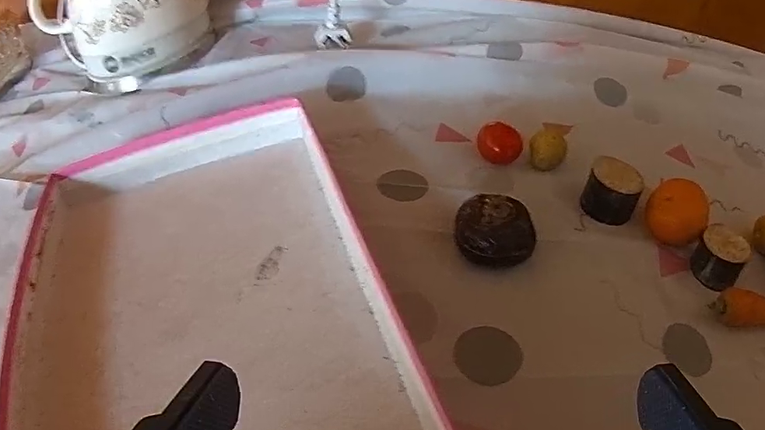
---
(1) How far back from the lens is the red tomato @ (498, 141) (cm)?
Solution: 29.2 cm
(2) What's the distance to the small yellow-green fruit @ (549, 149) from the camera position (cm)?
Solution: 29.3 cm
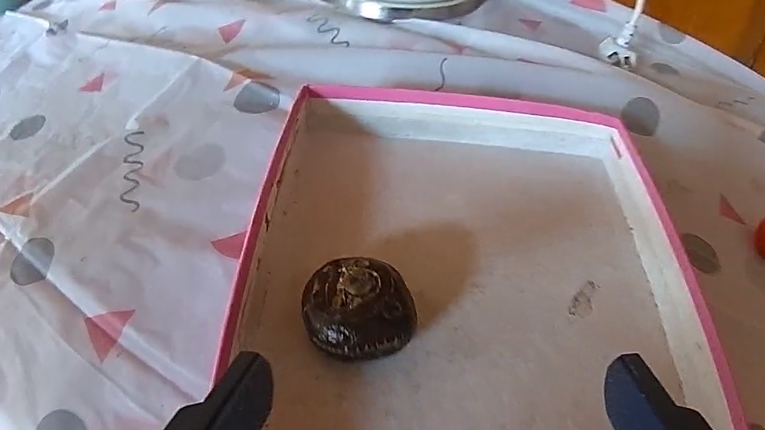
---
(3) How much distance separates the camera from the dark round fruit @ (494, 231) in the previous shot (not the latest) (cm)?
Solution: 23.2 cm
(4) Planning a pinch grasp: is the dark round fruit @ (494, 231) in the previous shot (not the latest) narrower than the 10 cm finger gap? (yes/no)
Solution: yes
